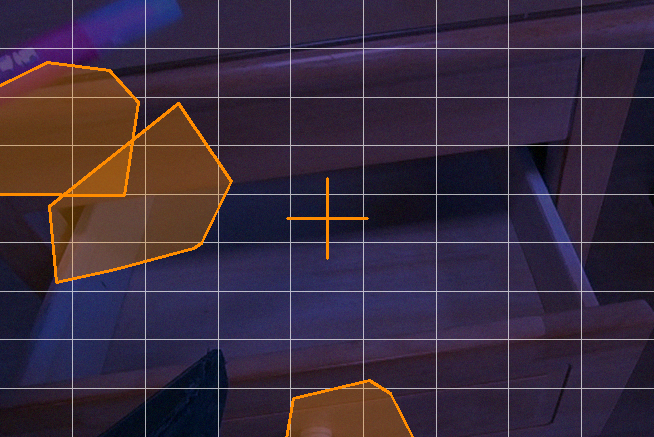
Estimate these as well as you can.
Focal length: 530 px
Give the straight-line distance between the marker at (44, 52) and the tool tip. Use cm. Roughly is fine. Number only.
18
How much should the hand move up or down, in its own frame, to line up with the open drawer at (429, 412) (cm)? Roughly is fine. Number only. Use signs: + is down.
+17
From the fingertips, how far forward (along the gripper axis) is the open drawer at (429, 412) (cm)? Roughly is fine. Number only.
14
